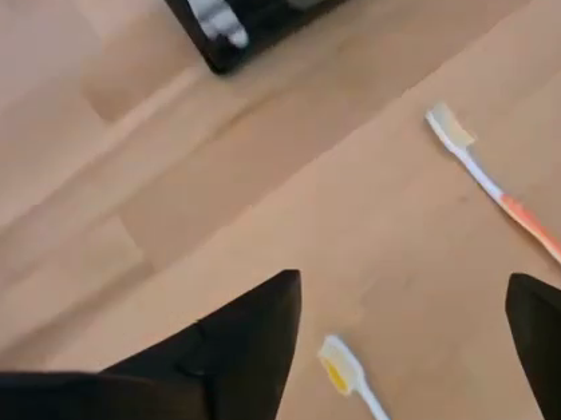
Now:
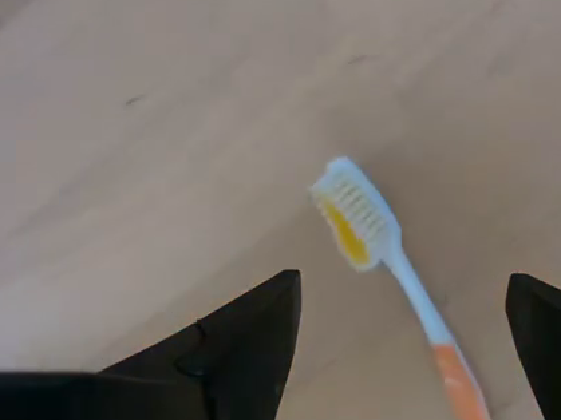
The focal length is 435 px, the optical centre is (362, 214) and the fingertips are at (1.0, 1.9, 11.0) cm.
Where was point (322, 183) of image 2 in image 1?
[322, 347]
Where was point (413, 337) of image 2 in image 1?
out of view
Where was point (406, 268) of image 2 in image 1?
[369, 394]
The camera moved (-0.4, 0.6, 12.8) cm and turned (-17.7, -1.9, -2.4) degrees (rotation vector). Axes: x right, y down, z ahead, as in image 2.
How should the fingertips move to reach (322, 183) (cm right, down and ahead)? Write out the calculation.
In image 1: (322, 347)
Lens distortion: small, but the point shifts too little to triangulate reliably
Depth by eye: about 13.2 cm
Right of the camera = (x - centre x) * depth / focal length = (322 - 362) * 13.2 / 435 = -1.2 cm
Down from the camera = (y - centre y) * depth / focal length = (183 - 214) * 13.2 / 435 = -0.9 cm
From the fingertips = (right, down, depth) - fingertips = (-1.2, -0.9, 13.2) - (1.0, 1.9, 11.0) = (-2.2, -2.8, 2.2) cm
Between the fingers? no
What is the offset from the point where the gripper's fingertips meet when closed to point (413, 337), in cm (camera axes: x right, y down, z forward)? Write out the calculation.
In image 1: out of view, so can't triangulate
Depth by eye: about 14.3 cm
Right of the camera = (x - centre x) * depth / focal length = (413 - 362) * 14.3 / 435 = 1.7 cm
Down from the camera = (y - centre y) * depth / focal length = (337 - 214) * 14.3 / 435 = 4.0 cm
From the fingertips = (right, down, depth) - fingertips = (1.7, 4.0, 14.3) - (1.0, 1.9, 11.0) = (0.7, 2.1, 3.3) cm
Between the fingers? no
